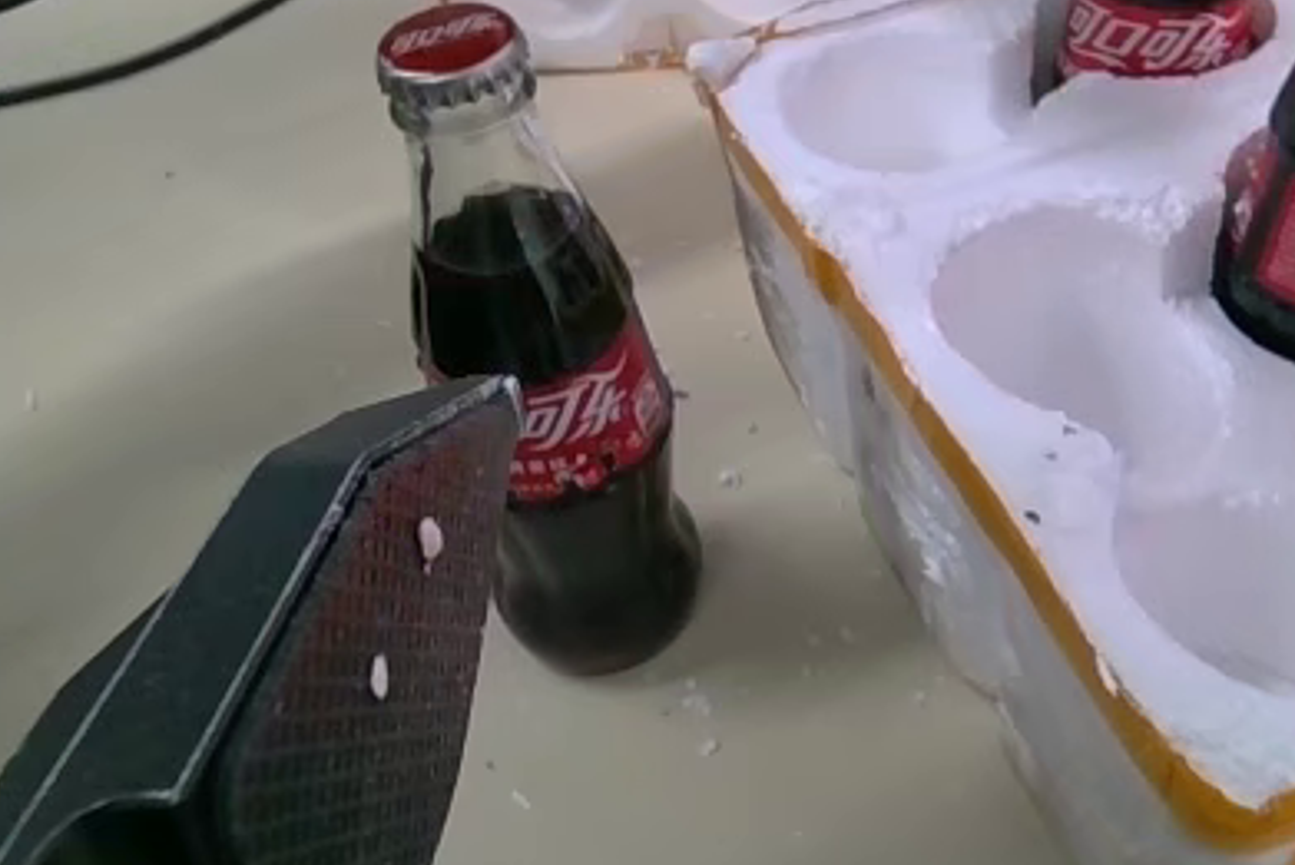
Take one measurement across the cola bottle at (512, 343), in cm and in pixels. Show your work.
Actual size ≈ 4.7 cm
Opposite edges: (427, 371), (635, 305)
Apparent size = √((635 − 427)² + (371 − 305)²) = 218 px
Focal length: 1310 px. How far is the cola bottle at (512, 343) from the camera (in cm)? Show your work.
Depth = focal length × actual size ÷ apparent size = 1310 × 4.7 ÷ 218 = 28.2 cm
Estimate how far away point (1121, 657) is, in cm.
22.4
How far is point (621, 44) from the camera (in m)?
0.526
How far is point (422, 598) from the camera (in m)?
0.080
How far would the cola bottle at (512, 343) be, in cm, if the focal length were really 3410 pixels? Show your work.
Depth = focal length × actual size ÷ apparent size = 3410 × 4.7 ÷ 218 = 73.5 cm
